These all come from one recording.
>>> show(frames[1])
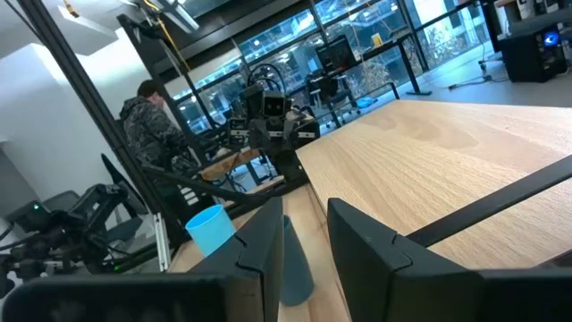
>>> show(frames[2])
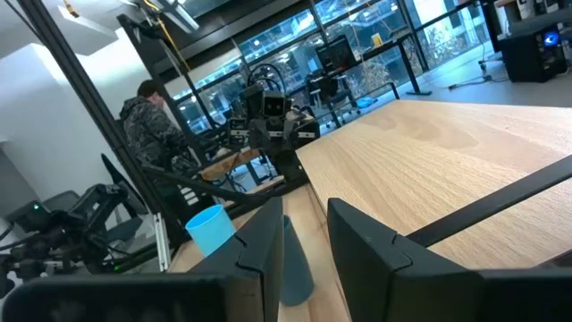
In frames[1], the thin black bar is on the right.
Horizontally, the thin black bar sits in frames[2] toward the right.
